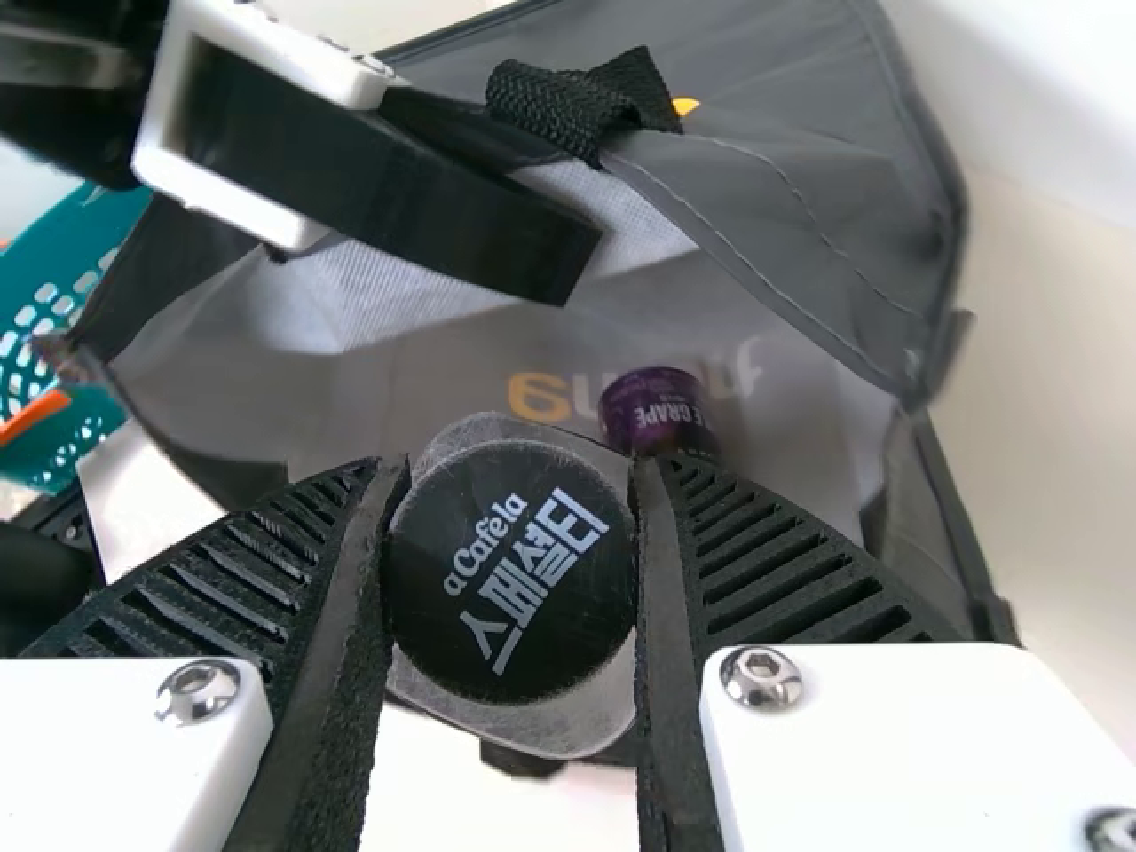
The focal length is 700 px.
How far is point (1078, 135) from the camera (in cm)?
35.4
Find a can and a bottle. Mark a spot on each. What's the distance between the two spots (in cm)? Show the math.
Can: pixel (657, 405), depth: about 32.8 cm
Bottle: pixel (510, 579), depth: about 9.9 cm
Difference across the image: about 5.9 cm
Depth difference = 32.8 - 9.9 = 22.9 cm
Straight-line distance = sqrt(difference across the image^2 + depth difference^2) = sqrt(5.9^2 + 22.9^2) = 23.6 cm
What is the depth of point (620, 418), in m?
0.334
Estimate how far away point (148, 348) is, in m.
0.194
